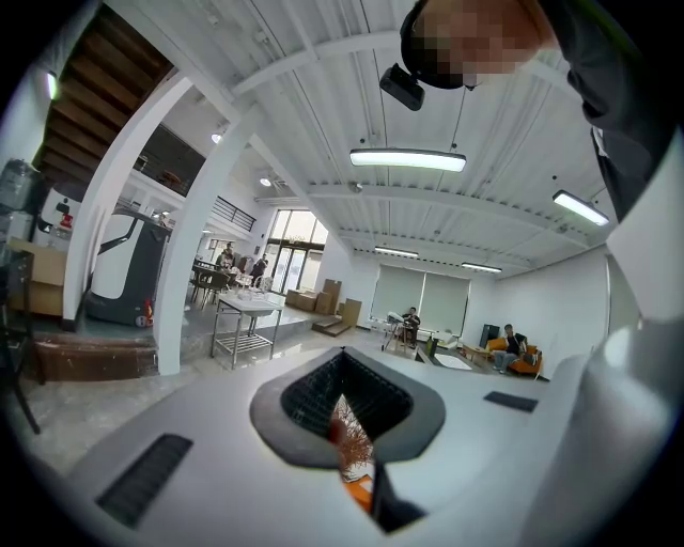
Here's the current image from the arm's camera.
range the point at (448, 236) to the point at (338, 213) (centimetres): 255
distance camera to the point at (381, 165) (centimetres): 149
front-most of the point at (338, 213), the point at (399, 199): point at (399, 199)
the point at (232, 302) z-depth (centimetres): 153
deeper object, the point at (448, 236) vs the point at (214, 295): point at (448, 236)
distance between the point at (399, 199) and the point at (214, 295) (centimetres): 382
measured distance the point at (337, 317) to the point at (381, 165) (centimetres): 473
